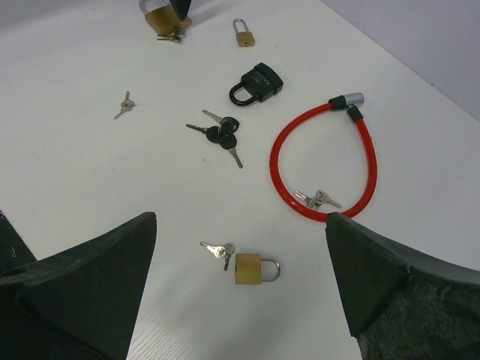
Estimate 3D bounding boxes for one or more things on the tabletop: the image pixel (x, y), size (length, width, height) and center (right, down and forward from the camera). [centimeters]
- black padlock: [262, 82], [8.0, 5.6, 2.8], [2.4, -14.7, 48.1] cm

